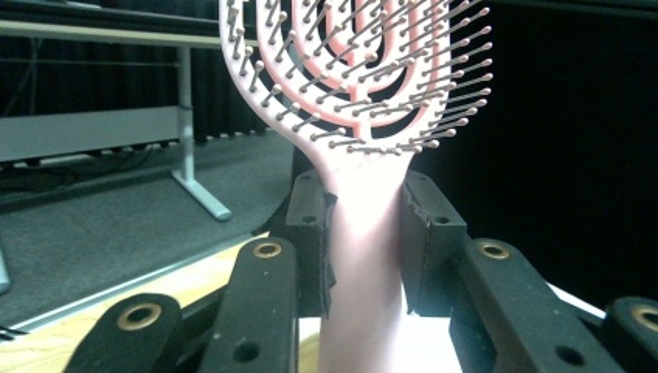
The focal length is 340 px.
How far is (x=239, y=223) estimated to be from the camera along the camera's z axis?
1.46m

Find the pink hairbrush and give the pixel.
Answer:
(365, 156)

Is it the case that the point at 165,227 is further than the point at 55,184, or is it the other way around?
the point at 55,184

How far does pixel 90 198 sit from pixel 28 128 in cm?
38.2

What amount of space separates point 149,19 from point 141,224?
0.84 m

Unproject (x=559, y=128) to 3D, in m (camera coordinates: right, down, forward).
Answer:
(0.419, -0.107, 0.608)

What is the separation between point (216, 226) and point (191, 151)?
16.29 inches

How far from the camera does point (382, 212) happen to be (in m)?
0.09

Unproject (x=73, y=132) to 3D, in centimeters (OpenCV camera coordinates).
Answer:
(-98.0, -20.7, 128.1)

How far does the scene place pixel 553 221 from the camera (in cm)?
61.0

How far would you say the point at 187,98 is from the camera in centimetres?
145.9

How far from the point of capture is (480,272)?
6.2 centimetres

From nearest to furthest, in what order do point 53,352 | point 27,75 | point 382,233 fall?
point 382,233 → point 53,352 → point 27,75

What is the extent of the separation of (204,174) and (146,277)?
2.501 feet

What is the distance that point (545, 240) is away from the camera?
0.62 meters

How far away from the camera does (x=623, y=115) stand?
1.739 ft

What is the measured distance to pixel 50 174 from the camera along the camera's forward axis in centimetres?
155.1

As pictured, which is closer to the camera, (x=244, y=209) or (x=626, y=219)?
(x=626, y=219)
